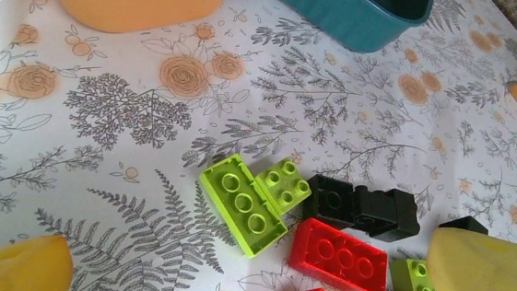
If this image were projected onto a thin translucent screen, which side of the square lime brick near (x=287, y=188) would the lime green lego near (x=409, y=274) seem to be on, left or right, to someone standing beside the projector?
right
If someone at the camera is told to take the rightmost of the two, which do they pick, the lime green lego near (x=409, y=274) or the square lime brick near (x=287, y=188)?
the lime green lego
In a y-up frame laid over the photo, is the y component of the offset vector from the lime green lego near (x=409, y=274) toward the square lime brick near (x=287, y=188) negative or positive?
positive
